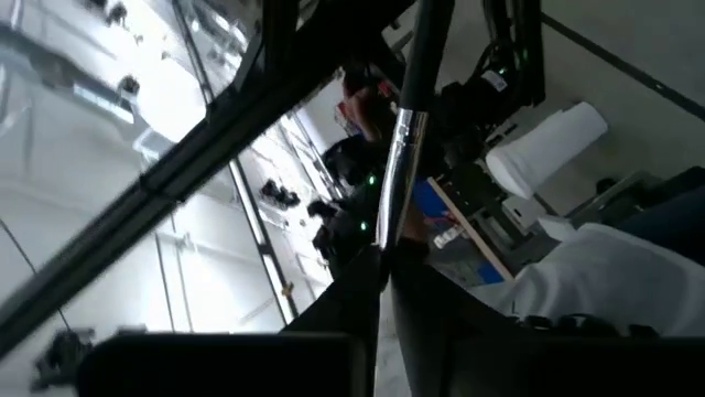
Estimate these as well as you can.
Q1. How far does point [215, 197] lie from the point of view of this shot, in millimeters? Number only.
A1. 3857

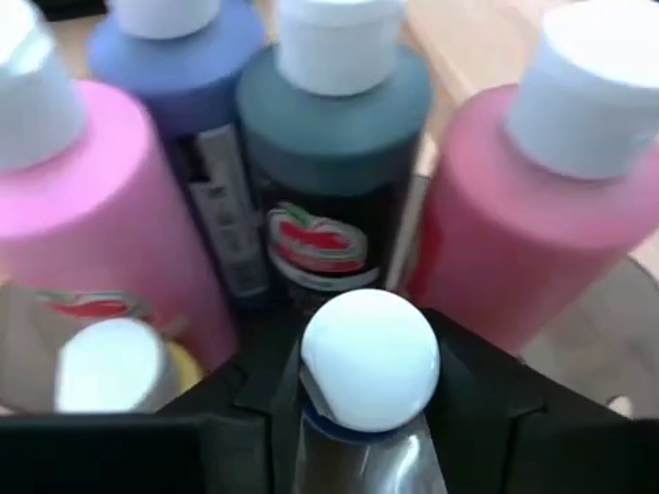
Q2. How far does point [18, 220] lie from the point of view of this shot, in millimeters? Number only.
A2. 89

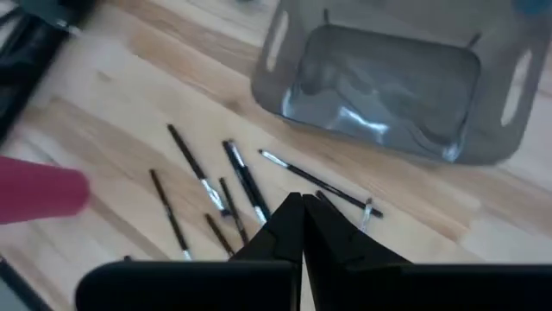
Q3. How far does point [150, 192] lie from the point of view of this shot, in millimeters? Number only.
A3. 328

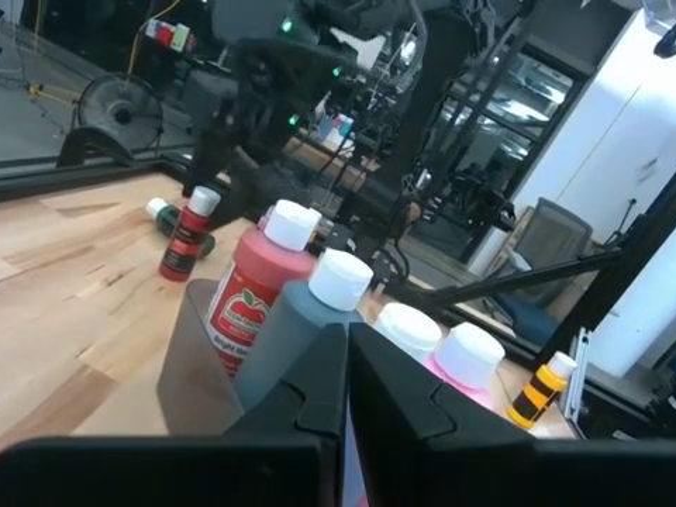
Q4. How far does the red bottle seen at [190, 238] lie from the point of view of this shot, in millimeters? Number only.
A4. 451

